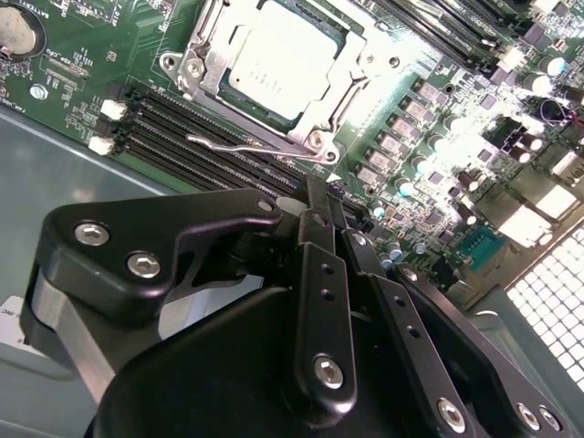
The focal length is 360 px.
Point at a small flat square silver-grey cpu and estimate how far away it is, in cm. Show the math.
Pixel: (278, 59)
Opposite edges: (261, 105), (309, 21)
Size in the image = √((309 - 261)² + (105 - 21)²) = 97 px
True size ≈ 4.3 cm
Distance from the camera = focal length · true size / size in the image = 360 · 4.3 / 97 = 16.0 cm
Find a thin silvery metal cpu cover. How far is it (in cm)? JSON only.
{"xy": [220, 50], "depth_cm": 16.6}
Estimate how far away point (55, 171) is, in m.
0.19
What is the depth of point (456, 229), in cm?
22.1
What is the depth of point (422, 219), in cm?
21.8
